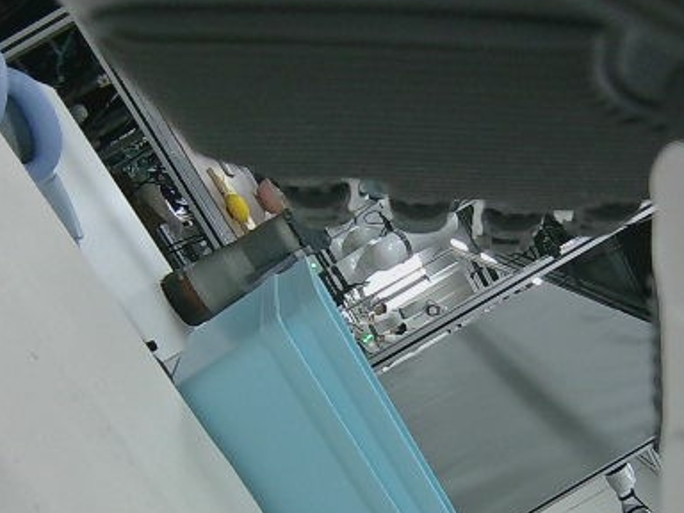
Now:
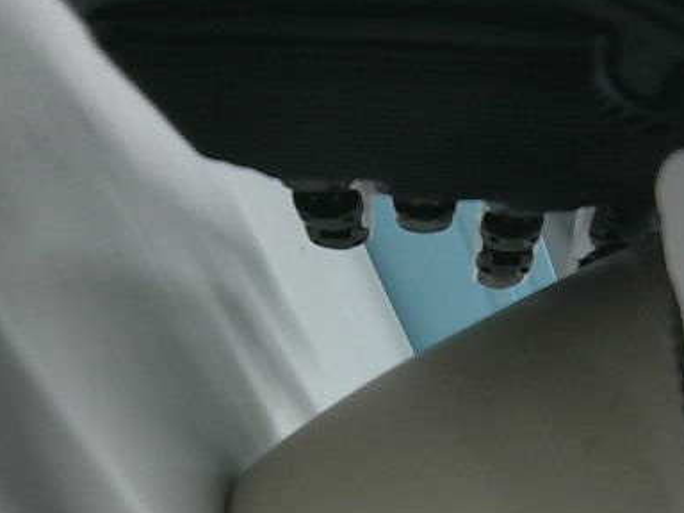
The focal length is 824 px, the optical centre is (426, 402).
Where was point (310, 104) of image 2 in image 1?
on the gripper
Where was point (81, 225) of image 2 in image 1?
out of view
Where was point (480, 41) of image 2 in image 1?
on the gripper
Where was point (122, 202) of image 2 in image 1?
out of view
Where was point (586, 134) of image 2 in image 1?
on the gripper
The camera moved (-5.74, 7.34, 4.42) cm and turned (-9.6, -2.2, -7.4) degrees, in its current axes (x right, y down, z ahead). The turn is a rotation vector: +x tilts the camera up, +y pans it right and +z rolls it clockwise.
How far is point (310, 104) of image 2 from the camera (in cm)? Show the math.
Match in image 1: it moves with the camera, so can't triangulate
Depth by eye ≈ 8.2 cm
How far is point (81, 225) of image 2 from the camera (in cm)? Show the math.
Match in image 1: out of view, so can't triangulate
Depth by eye ≈ 16.1 cm
